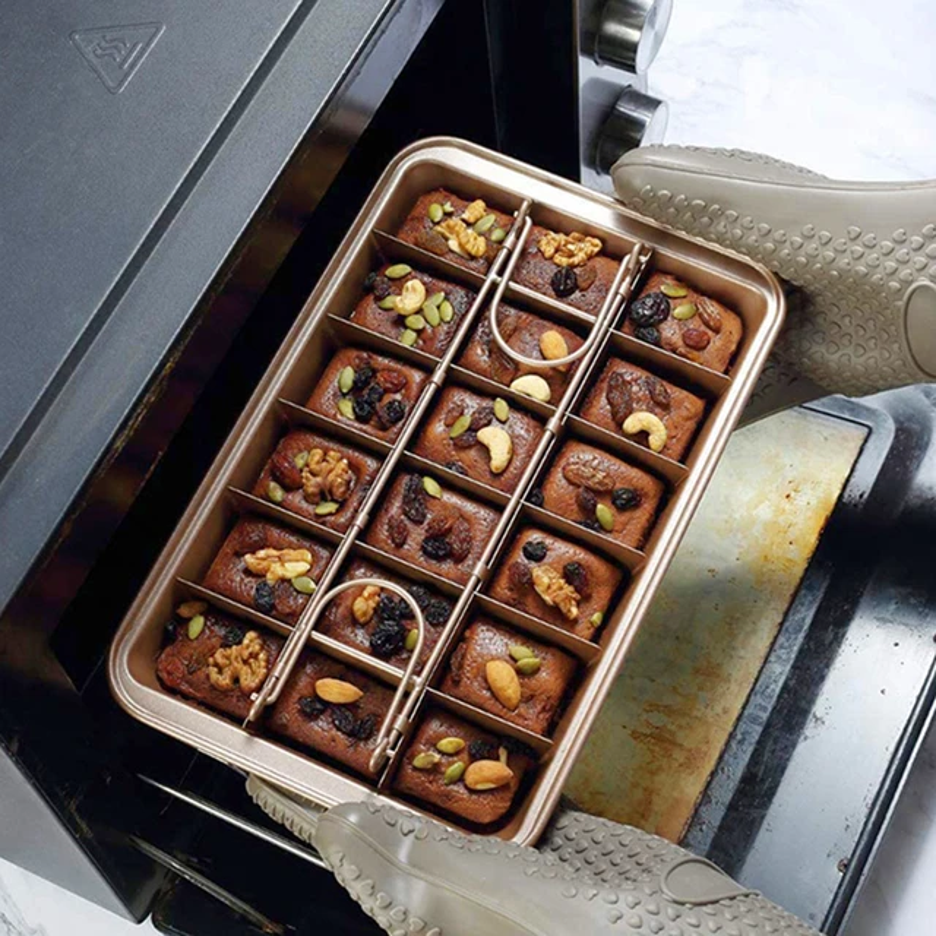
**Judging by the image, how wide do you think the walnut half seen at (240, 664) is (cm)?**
About 2.4 cm, judging by the image.

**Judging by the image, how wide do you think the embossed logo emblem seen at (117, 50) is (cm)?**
About 3.6 cm, judging by the image.

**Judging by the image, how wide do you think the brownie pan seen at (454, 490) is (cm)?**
About 21.8 cm, judging by the image.

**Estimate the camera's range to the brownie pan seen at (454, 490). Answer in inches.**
About 37.0 in.

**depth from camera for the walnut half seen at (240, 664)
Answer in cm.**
The camera is 89.9 cm from the walnut half seen at (240, 664).

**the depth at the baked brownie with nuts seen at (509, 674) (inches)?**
35.7 in, roughly.

